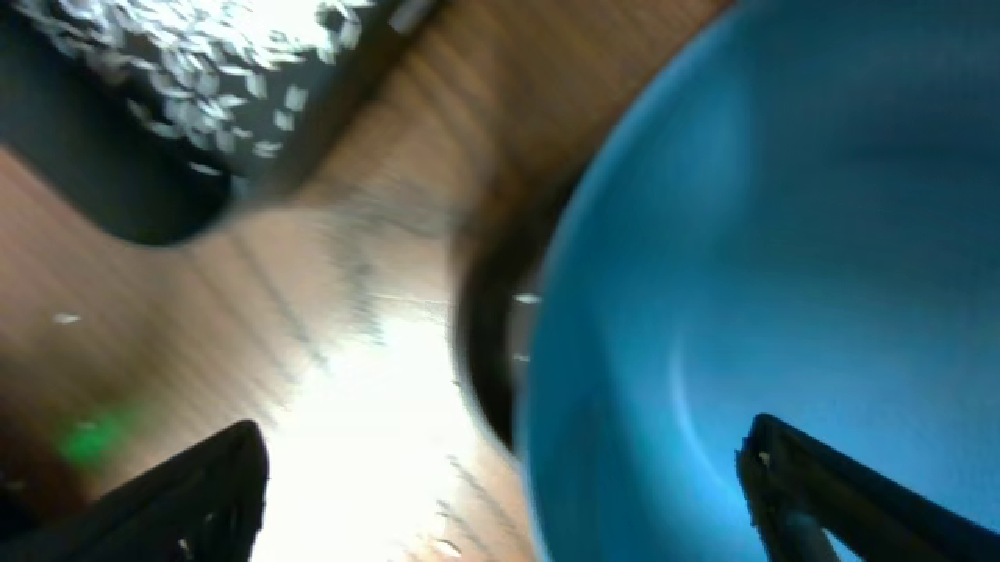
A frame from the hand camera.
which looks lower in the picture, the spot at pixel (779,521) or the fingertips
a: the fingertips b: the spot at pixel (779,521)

b

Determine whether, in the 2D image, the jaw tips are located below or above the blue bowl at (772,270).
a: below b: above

a

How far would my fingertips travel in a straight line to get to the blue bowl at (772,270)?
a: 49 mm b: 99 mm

b

